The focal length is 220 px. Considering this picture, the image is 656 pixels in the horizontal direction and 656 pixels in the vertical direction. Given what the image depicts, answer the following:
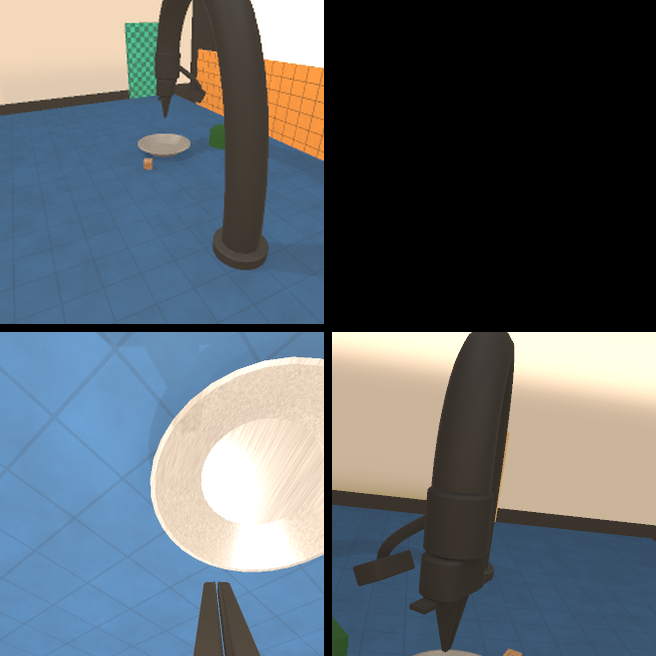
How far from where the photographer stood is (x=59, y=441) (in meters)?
0.161

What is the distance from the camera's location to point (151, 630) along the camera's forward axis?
0.288 meters

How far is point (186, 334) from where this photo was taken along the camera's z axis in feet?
0.381

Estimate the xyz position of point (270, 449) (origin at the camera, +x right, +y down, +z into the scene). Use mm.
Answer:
(75, -31, 142)

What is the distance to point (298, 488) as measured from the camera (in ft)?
0.511

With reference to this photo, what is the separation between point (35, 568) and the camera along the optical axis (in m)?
0.240

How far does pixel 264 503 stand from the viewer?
6.54 inches

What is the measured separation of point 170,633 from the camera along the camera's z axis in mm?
289

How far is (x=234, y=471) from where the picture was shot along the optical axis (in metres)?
0.154

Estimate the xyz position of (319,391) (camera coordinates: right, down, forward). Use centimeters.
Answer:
(8.8, -5.7, 10.9)

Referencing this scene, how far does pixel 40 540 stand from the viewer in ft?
0.715

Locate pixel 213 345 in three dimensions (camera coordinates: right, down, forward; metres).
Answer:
(0.030, -0.085, 0.117)
